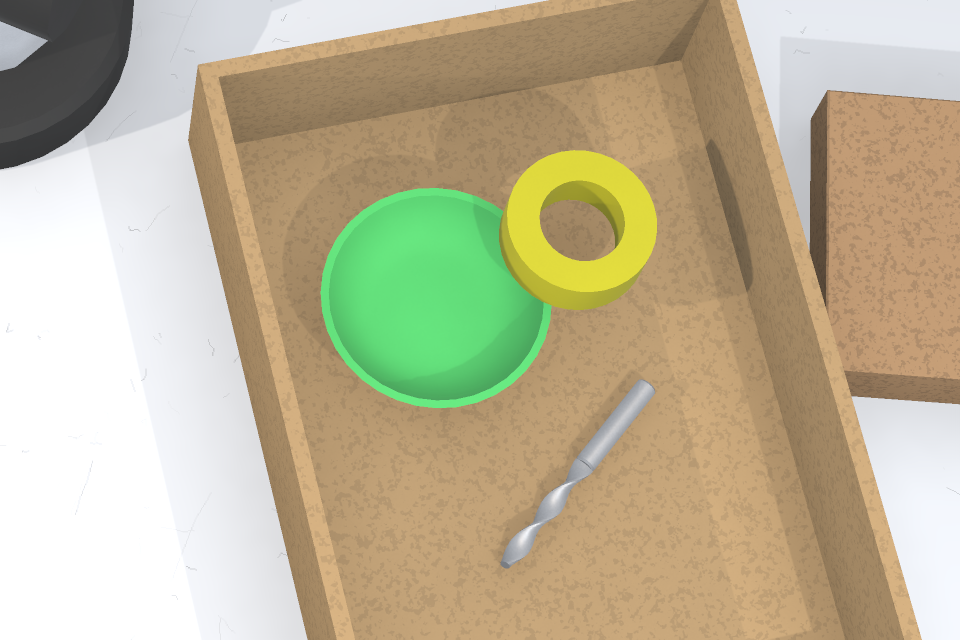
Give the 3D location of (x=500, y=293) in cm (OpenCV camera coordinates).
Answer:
(0.8, -1.0, 133.3)

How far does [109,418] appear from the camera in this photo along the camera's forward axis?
1307mm

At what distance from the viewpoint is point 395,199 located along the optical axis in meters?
1.32

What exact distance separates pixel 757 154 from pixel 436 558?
0.19 meters

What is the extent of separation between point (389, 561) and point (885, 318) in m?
0.21

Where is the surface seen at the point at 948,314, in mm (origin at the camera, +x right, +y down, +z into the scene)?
(175, -2, 1328)

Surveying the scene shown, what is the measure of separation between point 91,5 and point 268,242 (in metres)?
0.11

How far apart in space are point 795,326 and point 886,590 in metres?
0.11

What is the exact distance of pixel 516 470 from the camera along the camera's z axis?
131.7cm

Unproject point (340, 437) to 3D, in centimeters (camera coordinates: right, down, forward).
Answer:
(-5.2, 4.3, 131.3)

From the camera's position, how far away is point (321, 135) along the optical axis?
135.0 centimetres

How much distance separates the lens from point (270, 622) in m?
1.29

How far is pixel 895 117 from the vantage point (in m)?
1.35

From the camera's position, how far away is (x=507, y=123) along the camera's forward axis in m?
1.36

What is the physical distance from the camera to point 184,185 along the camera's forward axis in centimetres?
134.0

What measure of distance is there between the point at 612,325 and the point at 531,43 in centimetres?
11.1

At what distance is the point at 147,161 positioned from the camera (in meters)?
1.34

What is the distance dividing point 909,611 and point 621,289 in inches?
6.49
